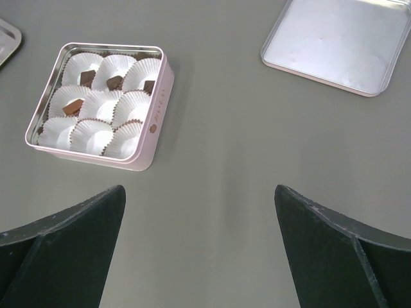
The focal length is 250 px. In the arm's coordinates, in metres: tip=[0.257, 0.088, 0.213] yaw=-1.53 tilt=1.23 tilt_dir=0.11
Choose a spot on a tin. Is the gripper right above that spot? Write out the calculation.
Tin: pixel (154, 122)
Spot straight below the gripper: (228, 222)
Error right in the image ≈ -0.099 m
Error up in the image ≈ 0.139 m
Image right, in the arm's axes = (cos(yaw), sin(yaw)) = (cos(-1.53), sin(-1.53)) = (0.041, -0.999)
Image up, in the arm's axes = (-sin(yaw), cos(yaw)) = (0.999, 0.041)
Move = error right × image right + error up × image up = -0.099 × (0.041, -0.999) + 0.139 × (0.999, 0.041) = (0.135, 0.105) m
New position = tip + move = (0.257, 0.088) + (0.135, 0.105) = (0.392, 0.193) m
Distance to move = √(0.135² + 0.105²) = 0.171 m
Lined up (within 0.02 m)? 0.171 ≥ 0.02, so no
